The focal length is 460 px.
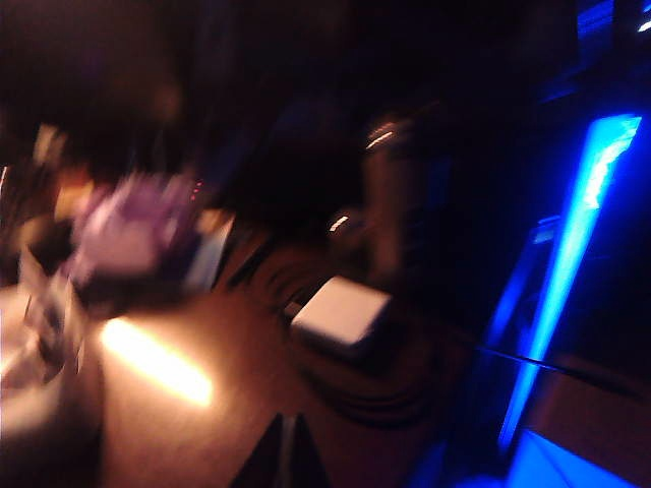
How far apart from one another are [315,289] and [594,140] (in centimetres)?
41.3

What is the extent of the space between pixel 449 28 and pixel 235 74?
1.406ft

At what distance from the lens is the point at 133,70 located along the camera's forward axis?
0.74m

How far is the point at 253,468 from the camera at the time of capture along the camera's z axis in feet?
0.26

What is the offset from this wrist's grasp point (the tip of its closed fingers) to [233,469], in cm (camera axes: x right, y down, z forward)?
(-7.2, 15.0, 28.8)

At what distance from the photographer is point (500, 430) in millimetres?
409

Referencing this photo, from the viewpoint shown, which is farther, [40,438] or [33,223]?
[33,223]

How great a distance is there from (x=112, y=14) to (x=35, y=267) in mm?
470

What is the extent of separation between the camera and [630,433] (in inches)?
14.23

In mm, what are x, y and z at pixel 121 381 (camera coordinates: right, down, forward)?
(-208, 138, 462)

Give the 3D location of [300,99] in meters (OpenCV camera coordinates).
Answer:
(-0.061, -0.283, 0.913)

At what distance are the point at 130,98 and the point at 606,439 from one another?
2.587 ft

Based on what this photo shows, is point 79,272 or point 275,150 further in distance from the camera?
point 275,150

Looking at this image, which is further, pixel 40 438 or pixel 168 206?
pixel 168 206

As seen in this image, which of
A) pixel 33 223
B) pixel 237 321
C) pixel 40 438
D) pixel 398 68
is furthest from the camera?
pixel 398 68

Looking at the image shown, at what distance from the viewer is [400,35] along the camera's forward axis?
2.707ft

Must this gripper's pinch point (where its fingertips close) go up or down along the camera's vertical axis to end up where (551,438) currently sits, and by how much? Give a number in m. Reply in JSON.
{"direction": "down", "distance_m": 0.116}

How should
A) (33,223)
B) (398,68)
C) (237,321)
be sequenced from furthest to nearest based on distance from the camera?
(398,68), (33,223), (237,321)

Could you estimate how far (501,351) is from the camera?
472mm

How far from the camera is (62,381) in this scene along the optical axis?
1.204ft

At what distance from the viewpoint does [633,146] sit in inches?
22.66

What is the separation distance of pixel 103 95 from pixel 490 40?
64.6 cm

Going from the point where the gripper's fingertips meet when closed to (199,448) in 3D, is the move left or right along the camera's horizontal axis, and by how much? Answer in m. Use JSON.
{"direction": "left", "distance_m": 0.104}

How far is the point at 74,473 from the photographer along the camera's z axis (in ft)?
1.27

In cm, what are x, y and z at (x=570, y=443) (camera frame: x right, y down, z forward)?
(18.4, 15.5, 35.8)

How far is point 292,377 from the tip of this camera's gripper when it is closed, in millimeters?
374

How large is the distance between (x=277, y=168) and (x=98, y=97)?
1.083ft
